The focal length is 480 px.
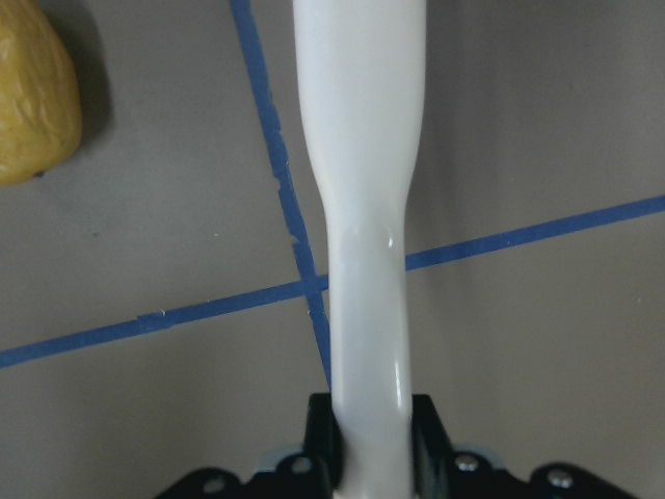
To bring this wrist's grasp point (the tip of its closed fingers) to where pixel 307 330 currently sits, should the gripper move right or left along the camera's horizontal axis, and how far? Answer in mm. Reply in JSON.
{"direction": "left", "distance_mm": 30}

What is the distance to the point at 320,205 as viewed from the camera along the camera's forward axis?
27.0cm

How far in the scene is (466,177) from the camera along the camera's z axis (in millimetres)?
272

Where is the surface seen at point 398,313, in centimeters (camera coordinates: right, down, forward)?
(1.7, 1.9, 13.8)

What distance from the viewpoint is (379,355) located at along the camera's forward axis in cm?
13.4

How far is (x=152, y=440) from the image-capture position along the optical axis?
0.309 meters

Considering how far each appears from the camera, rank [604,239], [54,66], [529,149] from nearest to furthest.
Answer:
[54,66]
[529,149]
[604,239]

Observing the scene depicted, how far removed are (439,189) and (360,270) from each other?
5.96 inches

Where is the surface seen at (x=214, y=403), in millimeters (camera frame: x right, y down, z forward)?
(-79, 100, 304)

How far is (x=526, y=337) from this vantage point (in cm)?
30.5

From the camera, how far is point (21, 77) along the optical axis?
194 millimetres

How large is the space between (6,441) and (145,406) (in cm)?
9.1

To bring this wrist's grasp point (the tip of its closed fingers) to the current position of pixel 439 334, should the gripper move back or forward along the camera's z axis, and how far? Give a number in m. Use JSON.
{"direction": "forward", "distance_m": 0.139}

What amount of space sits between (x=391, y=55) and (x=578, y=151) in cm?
18.3

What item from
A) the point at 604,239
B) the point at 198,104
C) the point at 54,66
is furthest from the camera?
the point at 604,239

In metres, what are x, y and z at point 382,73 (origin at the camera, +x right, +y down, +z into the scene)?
(0.012, -0.049, 0.135)

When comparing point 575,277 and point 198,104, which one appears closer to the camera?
point 198,104

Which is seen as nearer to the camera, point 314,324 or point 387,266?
point 387,266

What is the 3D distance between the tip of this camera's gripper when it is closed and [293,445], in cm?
18.0

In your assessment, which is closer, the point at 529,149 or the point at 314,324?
the point at 529,149

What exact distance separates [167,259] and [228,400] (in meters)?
0.100

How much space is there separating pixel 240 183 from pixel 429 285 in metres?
0.125

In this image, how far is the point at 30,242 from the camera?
0.860ft

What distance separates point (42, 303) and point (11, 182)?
8.8 centimetres

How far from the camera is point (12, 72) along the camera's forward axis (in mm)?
191

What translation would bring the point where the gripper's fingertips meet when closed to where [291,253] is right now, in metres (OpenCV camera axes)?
(-0.038, -0.056, 0.118)

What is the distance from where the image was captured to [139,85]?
0.241m
